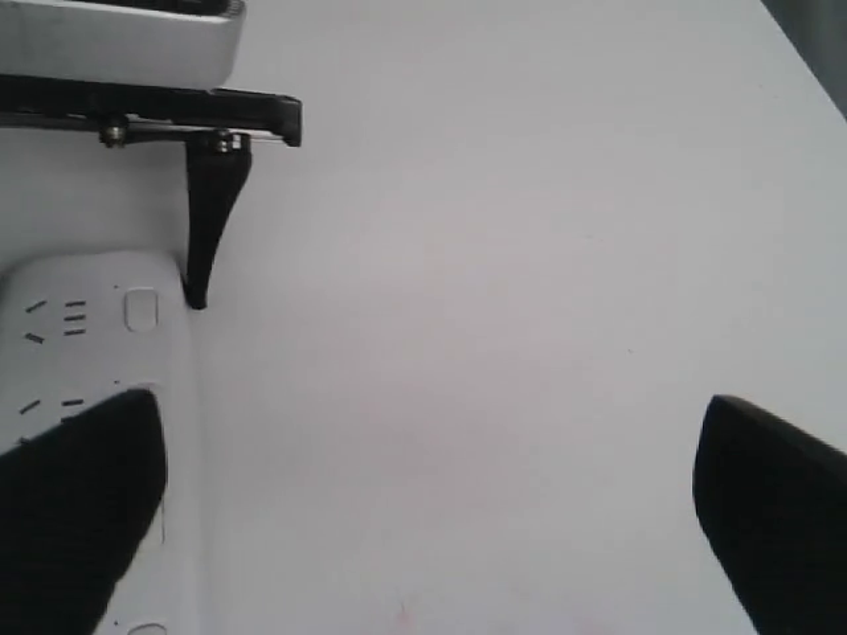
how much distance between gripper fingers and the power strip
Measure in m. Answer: around 0.200 m
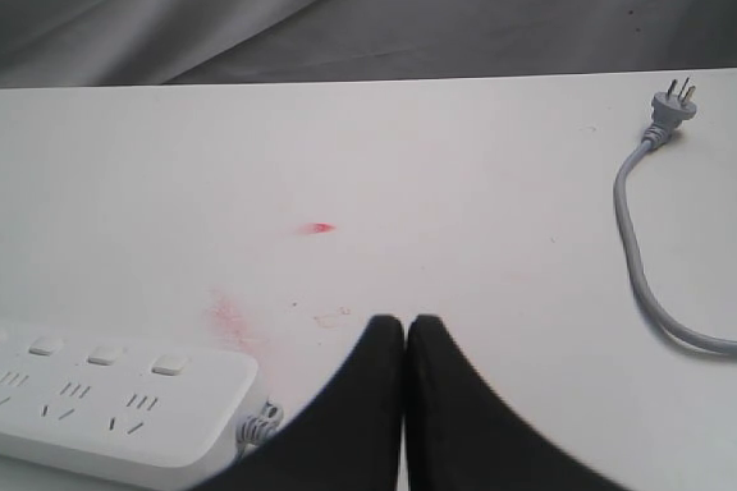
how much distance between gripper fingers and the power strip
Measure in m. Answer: around 0.240 m
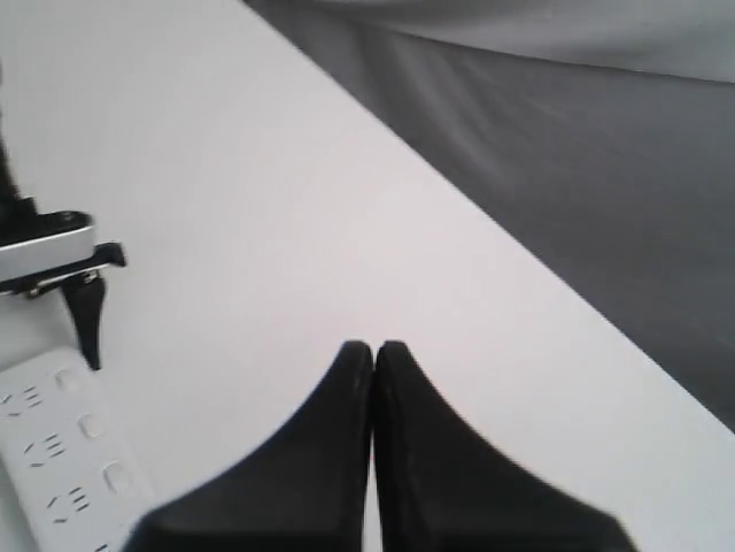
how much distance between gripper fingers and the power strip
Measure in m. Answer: around 0.342 m
